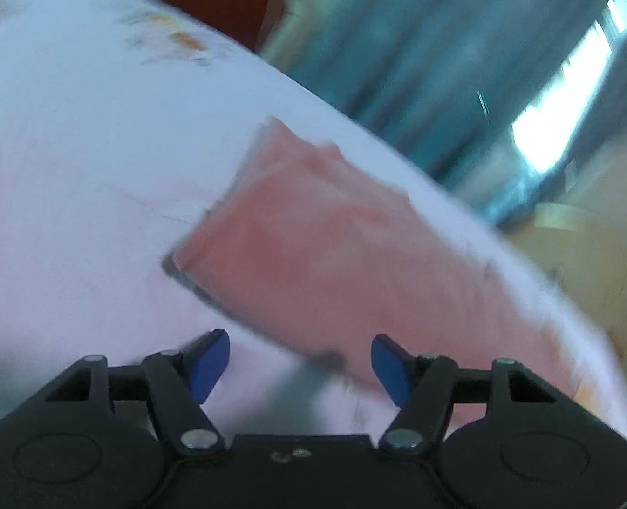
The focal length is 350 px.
- how far away is pixel x=462, y=147 from the camera in this shot
A rough figure will do. Spell it out.
- One hundred twenty-six centimetres.
- What's the extra depth of pixel x=579, y=383 beyond pixel x=103, y=57? A rough figure will do. Spell it out.
- Twenty-five centimetres.
- Give me the range from the camera to pixel x=183, y=318. A rough figure will do. Spell it out.
- Thirteen centimetres.
- How distant is pixel x=579, y=383 from pixel x=92, y=32? A rough figure will do. Spell it out.
- Eighty-seven centimetres.
- Ranking pixel x=137, y=88 and pixel x=541, y=169 by distance from the camera, which comes out farther?
- Pixel x=541, y=169.
